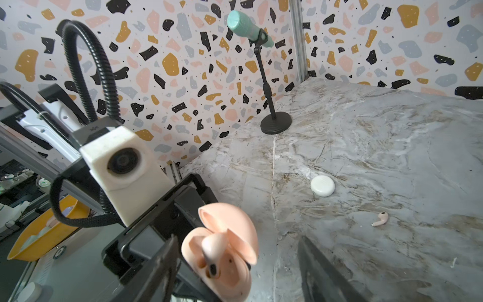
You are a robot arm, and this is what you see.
<question>Comparing the gripper with the loose earbud, is the gripper the one farther to the right?</question>
<answer>No</answer>
<question>Horizontally, is the gripper to the left or right of the white case at <322, 185> in the frame?</question>
<answer>Left</answer>
